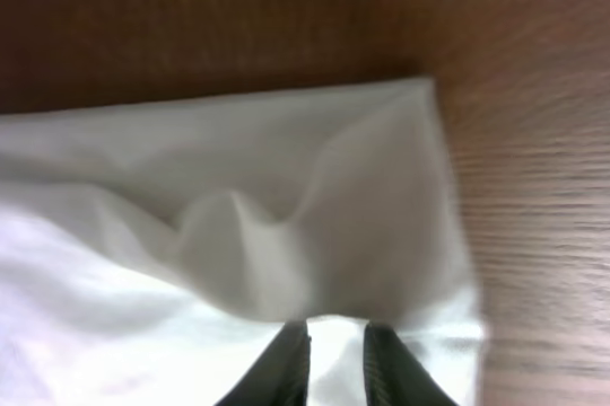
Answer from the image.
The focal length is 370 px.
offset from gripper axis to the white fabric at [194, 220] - Left by 1.7 inches and up by 0.8 inches
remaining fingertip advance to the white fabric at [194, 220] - 1.0 inches
